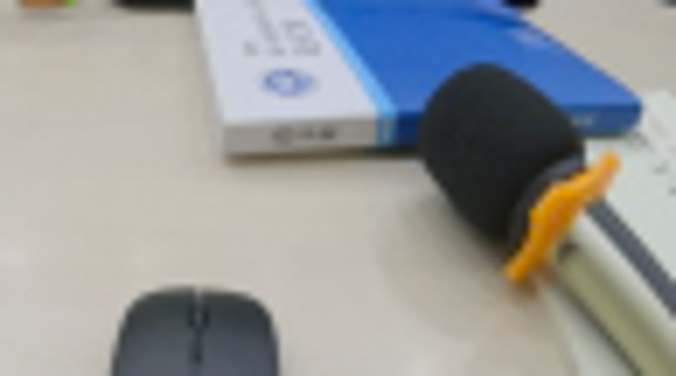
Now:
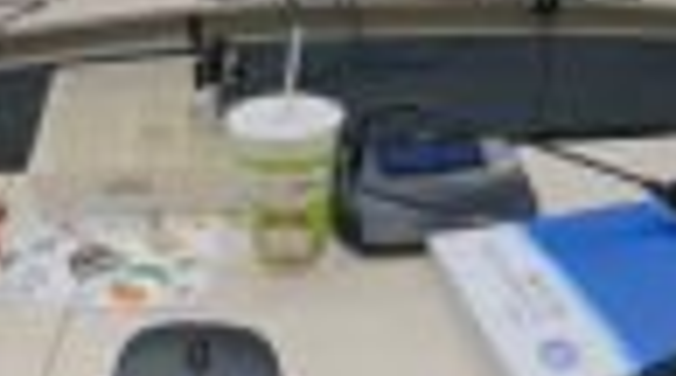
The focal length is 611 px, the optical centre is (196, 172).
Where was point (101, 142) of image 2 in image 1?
out of view
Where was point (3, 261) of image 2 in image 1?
out of view
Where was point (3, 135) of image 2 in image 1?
out of view
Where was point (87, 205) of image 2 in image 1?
out of view
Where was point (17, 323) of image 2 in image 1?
out of view
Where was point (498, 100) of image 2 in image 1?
out of view
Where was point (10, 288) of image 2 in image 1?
out of view
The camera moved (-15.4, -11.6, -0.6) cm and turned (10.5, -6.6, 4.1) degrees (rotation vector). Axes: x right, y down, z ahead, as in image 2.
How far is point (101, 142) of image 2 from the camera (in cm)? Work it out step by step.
Match in image 1: out of view, so can't triangulate
Depth ≈ 65.0 cm
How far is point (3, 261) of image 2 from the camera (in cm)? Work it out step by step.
Match in image 1: out of view, so can't triangulate
Depth ≈ 58.0 cm
